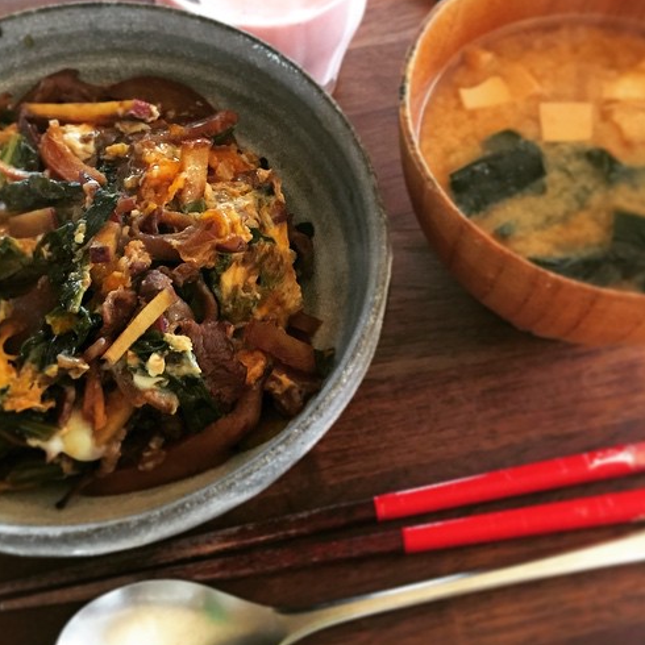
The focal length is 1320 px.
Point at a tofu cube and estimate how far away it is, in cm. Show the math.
Position in the image: (566, 121)
Opposite edges: (540, 117), (593, 123)
Apparent size = √((593 - 540)² + (123 - 117)²) = 53 px
True size ≈ 1.6 cm
Depth = focal length × true size / apparent size = 1320 × 1.6 / 53 = 39.8 cm
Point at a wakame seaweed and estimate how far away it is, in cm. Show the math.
Position in the image: (498, 173)
Opposite edges: (454, 200), (539, 148)
Apparent size = √((539 - 454)² + (200 - 148)²) = 100 px
True size ≈ 3.0 cm
Depth = focal length × true size / apparent size = 1320 × 3.0 / 100 = 39.6 cm
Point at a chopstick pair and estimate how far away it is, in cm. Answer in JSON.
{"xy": [390, 506], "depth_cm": 37.4}
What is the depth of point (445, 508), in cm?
37.7
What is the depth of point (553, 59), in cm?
42.3
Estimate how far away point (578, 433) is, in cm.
39.3
